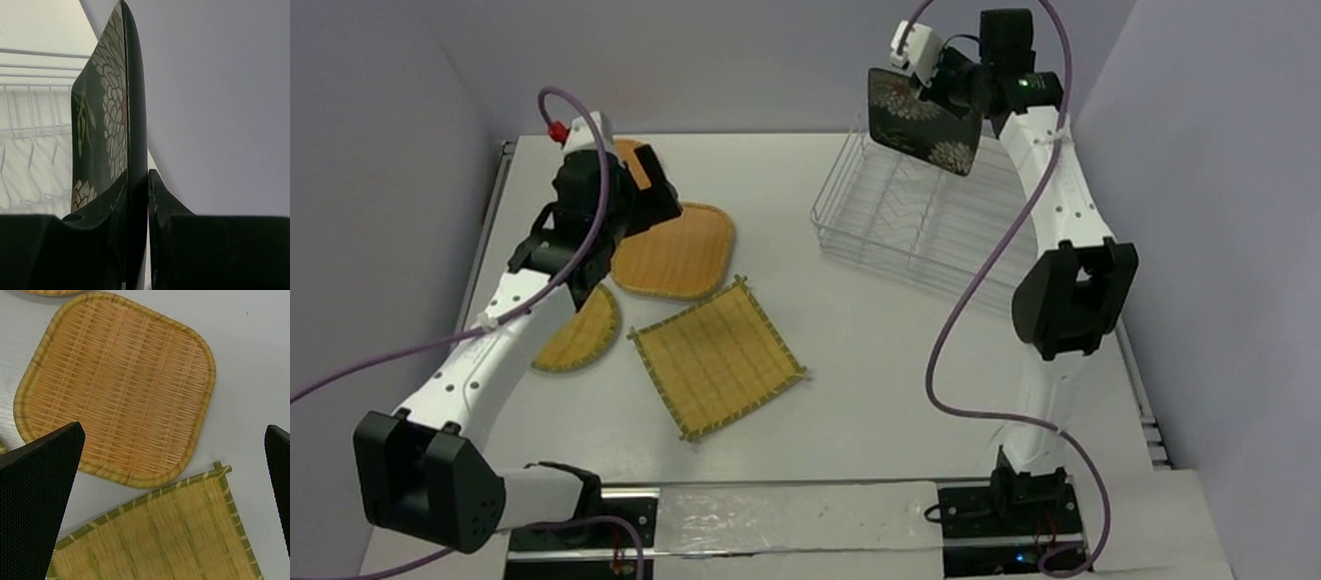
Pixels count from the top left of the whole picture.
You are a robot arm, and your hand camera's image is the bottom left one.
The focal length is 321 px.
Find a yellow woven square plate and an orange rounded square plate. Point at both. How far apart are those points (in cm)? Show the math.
Yellow woven square plate: at (162, 540), depth ≈ 35.4 cm
Orange rounded square plate: at (117, 389), depth ≈ 36.9 cm
Gap in the image plane ≈ 17.6 cm
Depth gap = 36.9 − 35.4 = 1.5 cm
Distance = √(gap in the image plane² + depth gap²) = √(17.6² + 1.5²) = 17.7 cm
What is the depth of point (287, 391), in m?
0.444
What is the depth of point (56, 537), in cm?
12.1
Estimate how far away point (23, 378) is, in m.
0.334
